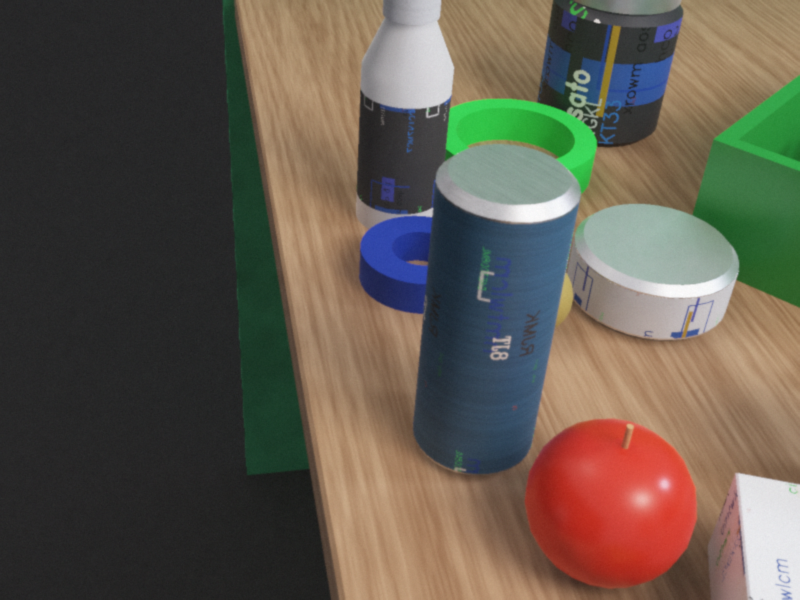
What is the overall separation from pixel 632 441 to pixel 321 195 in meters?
0.297

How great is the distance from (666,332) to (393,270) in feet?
0.463

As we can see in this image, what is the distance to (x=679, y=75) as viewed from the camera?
77.3cm

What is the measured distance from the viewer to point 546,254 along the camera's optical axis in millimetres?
347

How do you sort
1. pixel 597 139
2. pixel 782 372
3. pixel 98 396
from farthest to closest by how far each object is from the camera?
pixel 98 396
pixel 597 139
pixel 782 372

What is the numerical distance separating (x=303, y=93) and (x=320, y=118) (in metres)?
0.041

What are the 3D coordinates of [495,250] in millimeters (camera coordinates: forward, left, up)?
(342, -34, 17)

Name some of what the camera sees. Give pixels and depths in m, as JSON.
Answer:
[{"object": "bottle", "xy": [403, 113], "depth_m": 0.515}]

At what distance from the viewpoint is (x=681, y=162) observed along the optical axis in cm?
65.5

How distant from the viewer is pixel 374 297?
510 millimetres

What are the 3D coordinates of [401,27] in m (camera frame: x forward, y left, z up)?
(0.499, -0.001, 0.140)

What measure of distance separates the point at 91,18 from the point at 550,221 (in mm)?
2351

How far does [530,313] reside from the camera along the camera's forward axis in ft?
1.186

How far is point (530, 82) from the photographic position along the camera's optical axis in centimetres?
74.5

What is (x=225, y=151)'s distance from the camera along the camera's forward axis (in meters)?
1.926

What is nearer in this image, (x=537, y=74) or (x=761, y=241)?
(x=761, y=241)

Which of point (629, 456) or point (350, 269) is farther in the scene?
point (350, 269)

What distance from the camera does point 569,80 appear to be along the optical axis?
643 mm
